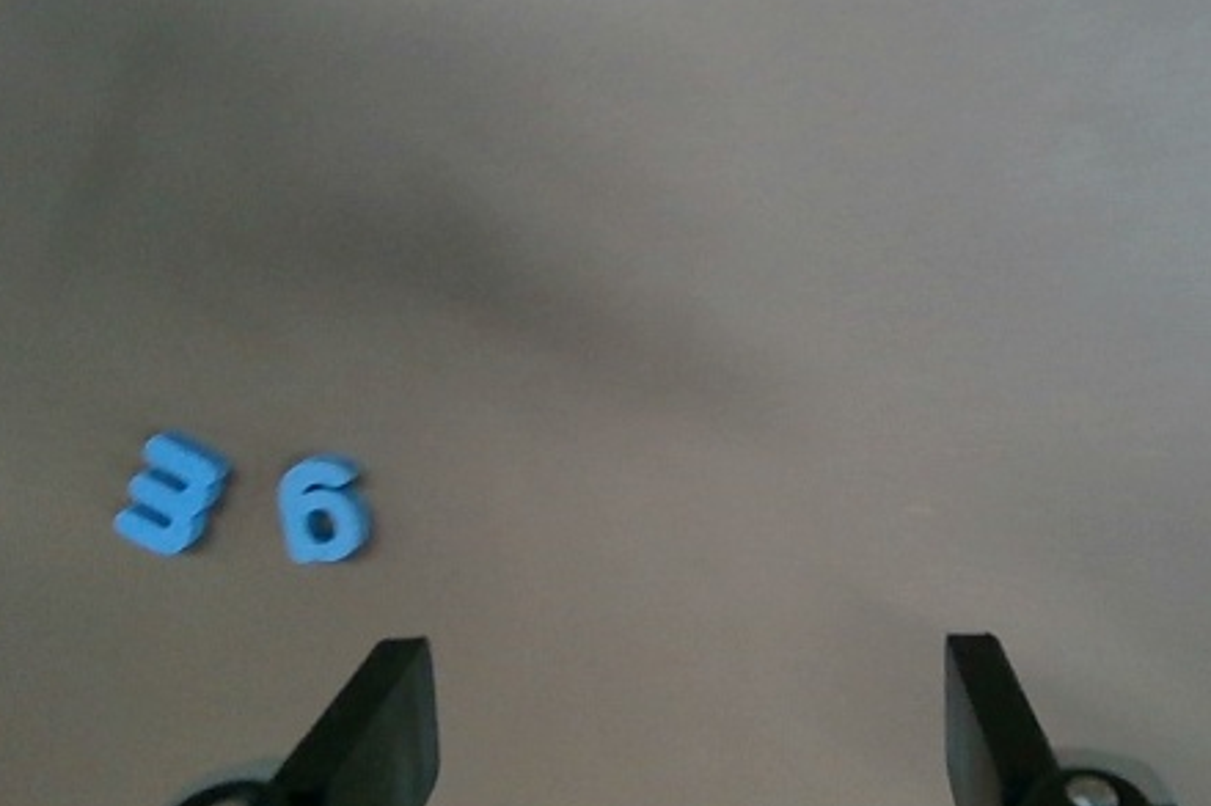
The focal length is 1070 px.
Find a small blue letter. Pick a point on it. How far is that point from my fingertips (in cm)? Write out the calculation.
Where the fingertips would meet: at (689, 667), depth ≈ 16.4 cm
Small blue letter: at (323, 510), depth ≈ 33.2 cm
Forward = object depth − fingertip depth = 33.2 − 16.4 = 16.8 cm
Right of the fingertips ≈ -12.6 cm
Down from the fingertips ≈ 1.2 cm
Straight-line distance = √(forward² + right² + down²) = √(16.8² + (-12.6)² + 1.2²) = 21.0 cm
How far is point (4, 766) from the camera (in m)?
0.361
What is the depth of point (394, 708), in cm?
13.6
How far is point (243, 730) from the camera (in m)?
0.352
